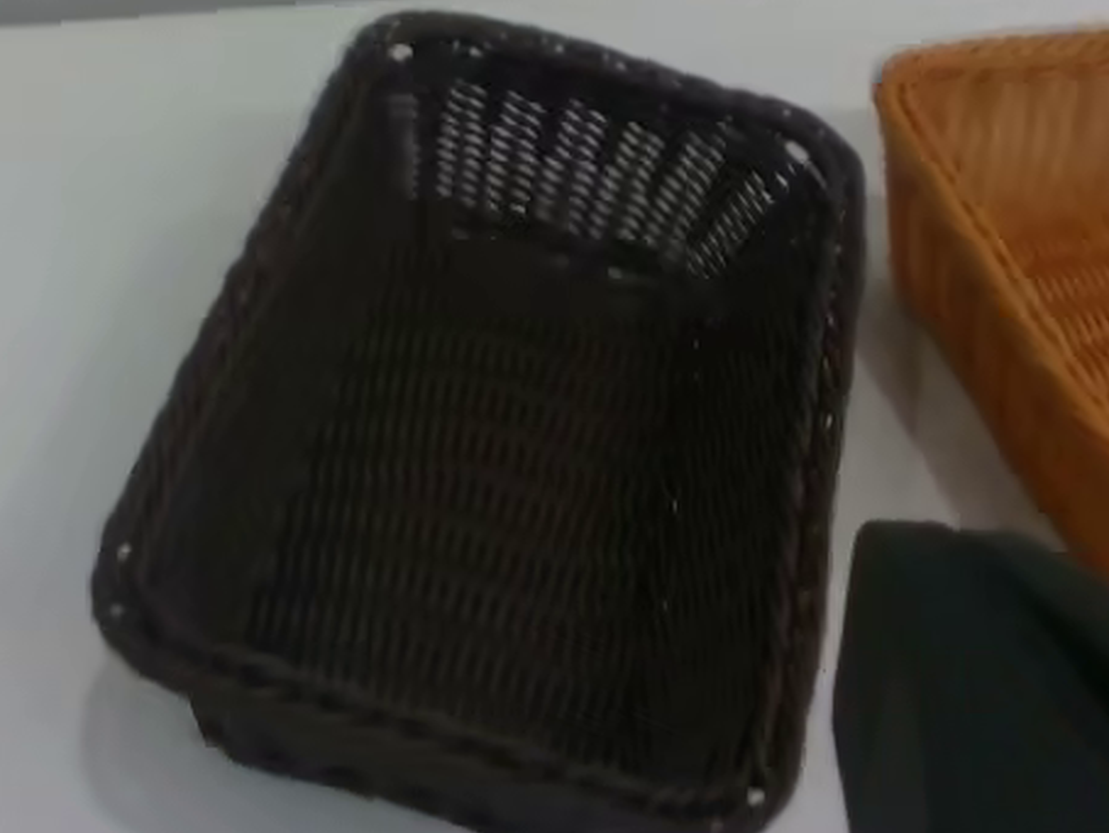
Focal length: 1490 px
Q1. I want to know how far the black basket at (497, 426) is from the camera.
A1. Roughly 22.8 in.

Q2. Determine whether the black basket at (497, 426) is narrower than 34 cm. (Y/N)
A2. Y

